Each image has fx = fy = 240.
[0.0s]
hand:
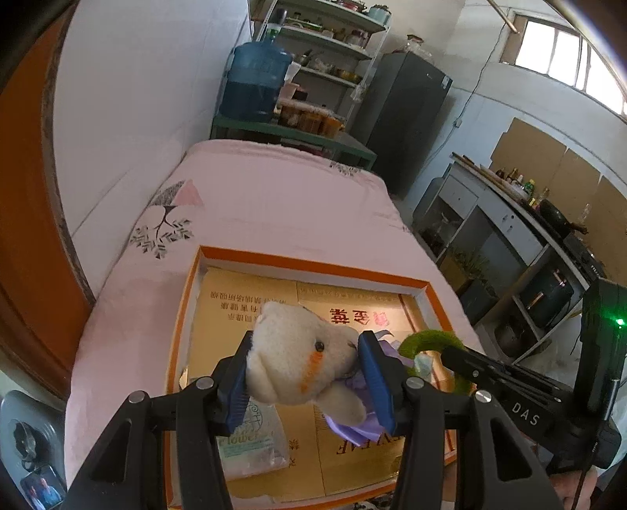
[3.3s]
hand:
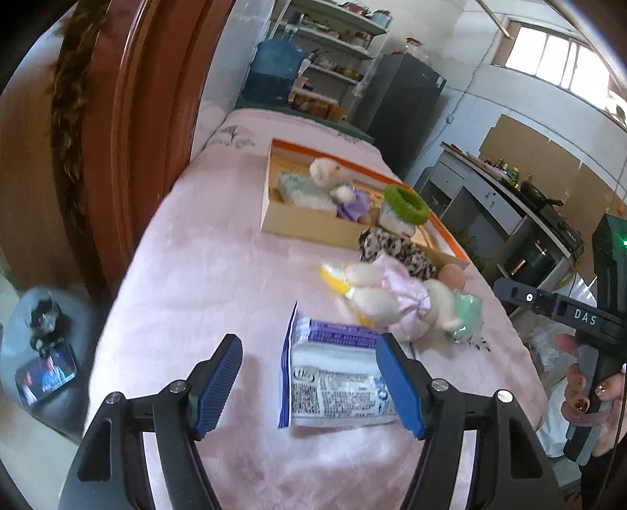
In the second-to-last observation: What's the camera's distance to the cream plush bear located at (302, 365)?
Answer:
9.7cm
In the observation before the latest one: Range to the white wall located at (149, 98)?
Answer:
20.6cm
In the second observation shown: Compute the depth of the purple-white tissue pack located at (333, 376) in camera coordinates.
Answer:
12.1cm
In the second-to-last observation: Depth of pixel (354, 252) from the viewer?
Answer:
36.4cm
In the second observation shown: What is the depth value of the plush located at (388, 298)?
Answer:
14.5cm
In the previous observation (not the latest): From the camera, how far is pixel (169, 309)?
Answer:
19.7cm
